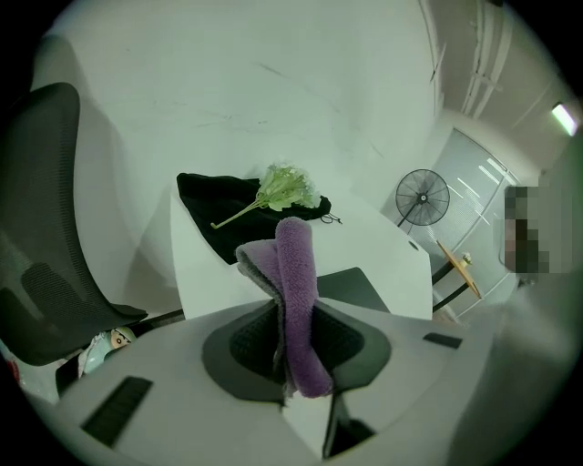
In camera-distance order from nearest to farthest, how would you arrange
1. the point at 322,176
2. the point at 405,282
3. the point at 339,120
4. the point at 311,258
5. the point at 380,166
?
1. the point at 311,258
2. the point at 405,282
3. the point at 339,120
4. the point at 322,176
5. the point at 380,166

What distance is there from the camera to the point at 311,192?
32.4cm

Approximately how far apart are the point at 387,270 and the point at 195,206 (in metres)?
0.447

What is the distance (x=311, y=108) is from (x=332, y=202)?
33.4cm

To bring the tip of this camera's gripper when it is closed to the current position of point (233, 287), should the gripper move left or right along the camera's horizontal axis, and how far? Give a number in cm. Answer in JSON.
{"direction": "left", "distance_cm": 8.0}

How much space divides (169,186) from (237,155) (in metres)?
0.180

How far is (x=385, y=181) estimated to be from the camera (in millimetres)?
1193

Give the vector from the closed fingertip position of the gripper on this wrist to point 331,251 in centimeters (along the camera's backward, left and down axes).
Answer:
(-16.7, -7.1, -1.6)

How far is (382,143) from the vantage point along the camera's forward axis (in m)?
0.683

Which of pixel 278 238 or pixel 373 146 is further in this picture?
pixel 373 146

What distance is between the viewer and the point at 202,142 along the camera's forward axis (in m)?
0.236

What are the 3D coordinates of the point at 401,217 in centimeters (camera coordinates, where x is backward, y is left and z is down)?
(-180.9, -168.6, -26.0)

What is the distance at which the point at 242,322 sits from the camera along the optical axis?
0.225ft

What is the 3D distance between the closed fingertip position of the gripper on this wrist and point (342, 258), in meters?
0.190

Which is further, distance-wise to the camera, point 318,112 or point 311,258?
point 318,112

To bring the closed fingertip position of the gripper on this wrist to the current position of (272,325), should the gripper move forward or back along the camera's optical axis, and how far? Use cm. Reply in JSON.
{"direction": "back", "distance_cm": 1.8}

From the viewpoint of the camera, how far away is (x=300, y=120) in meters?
0.335

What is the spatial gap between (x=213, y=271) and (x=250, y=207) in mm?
148

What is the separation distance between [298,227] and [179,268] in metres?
0.160

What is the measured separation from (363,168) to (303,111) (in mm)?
601

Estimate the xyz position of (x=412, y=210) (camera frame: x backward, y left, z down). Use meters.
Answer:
(-1.599, -1.715, -0.332)

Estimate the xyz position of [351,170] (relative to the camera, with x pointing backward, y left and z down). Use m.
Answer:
(-0.685, -0.321, -0.348)

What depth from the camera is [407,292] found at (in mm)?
259

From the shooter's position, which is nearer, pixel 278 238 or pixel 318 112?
pixel 278 238

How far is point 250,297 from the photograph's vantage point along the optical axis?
0.503 feet

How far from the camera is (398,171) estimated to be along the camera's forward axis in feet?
4.260

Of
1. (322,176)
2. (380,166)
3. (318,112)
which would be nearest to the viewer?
(318,112)
